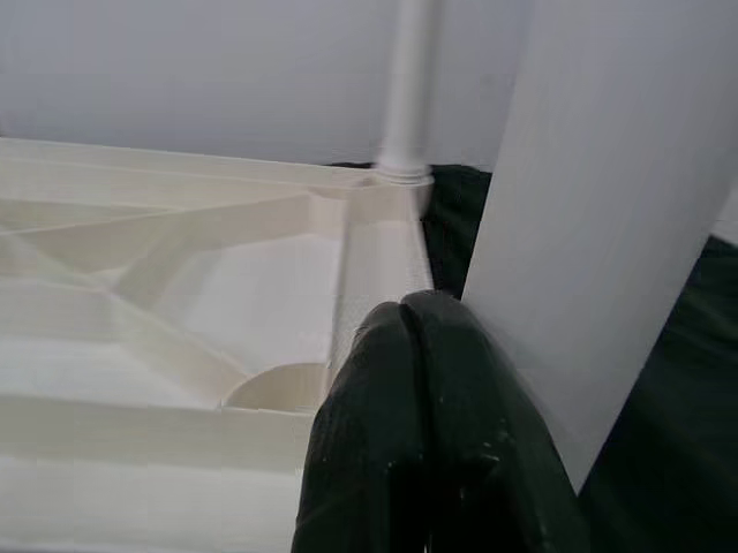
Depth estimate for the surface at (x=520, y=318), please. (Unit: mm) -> 81 mm
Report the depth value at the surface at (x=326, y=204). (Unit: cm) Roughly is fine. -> 42 cm
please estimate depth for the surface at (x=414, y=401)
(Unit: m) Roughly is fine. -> 0.06 m
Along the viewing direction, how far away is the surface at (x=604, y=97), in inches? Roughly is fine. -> 3 in
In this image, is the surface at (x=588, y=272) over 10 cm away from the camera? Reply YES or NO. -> NO
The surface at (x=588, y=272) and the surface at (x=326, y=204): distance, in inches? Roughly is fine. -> 14 in
